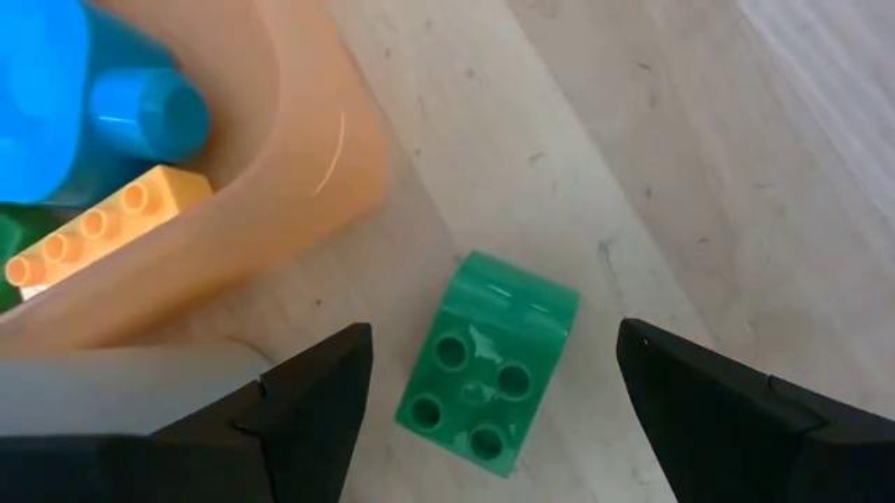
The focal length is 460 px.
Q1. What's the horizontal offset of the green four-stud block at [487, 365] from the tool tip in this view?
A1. The left/right displacement of the green four-stud block at [487, 365] relative to the tool tip is 2 mm left.

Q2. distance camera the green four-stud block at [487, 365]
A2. The green four-stud block at [487, 365] sits 102 mm from the camera.

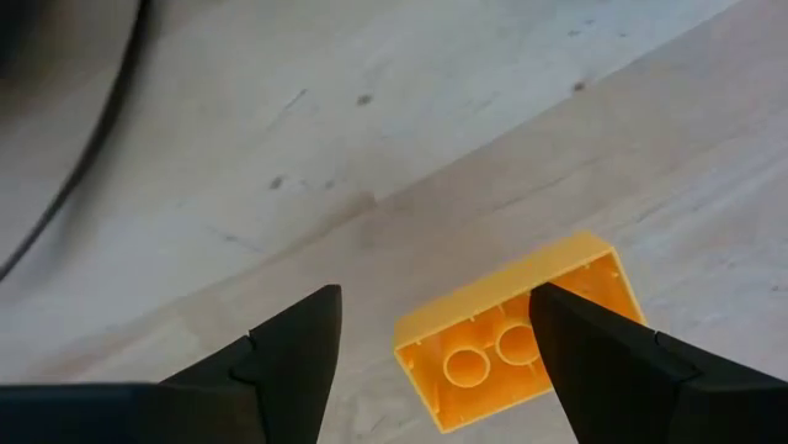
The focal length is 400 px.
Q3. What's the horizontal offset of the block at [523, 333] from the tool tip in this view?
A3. The left/right displacement of the block at [523, 333] relative to the tool tip is 25 mm right.

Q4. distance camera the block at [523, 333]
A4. The block at [523, 333] sits 110 mm from the camera.

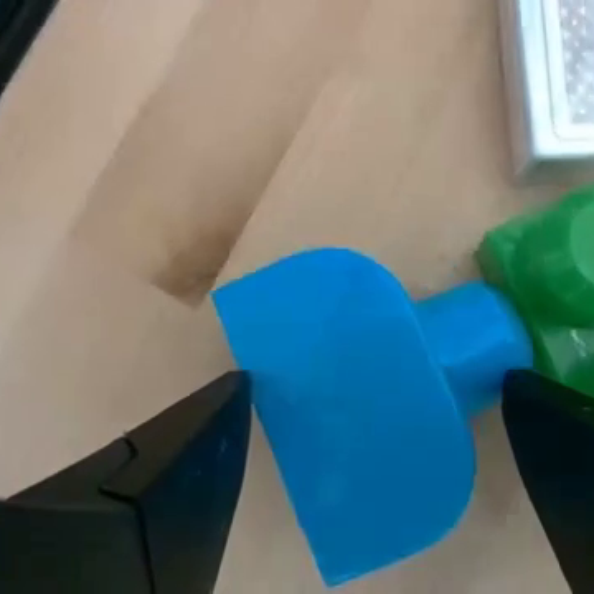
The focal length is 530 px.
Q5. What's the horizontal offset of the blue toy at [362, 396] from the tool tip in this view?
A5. The left/right displacement of the blue toy at [362, 396] relative to the tool tip is 3 mm left.

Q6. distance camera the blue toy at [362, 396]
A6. The blue toy at [362, 396] sits 105 mm from the camera.

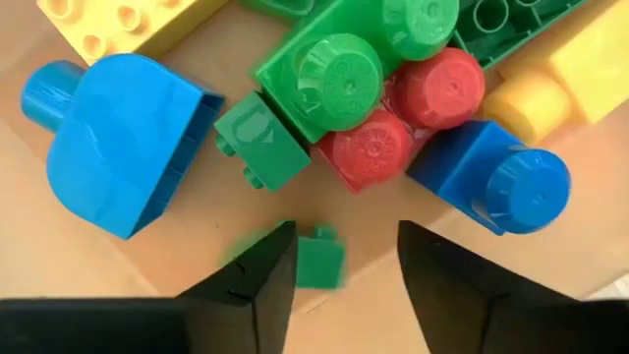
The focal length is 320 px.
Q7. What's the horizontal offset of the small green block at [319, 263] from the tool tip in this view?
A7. The left/right displacement of the small green block at [319, 263] relative to the tool tip is 9 mm left.

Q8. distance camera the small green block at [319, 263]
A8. The small green block at [319, 263] sits 137 mm from the camera.

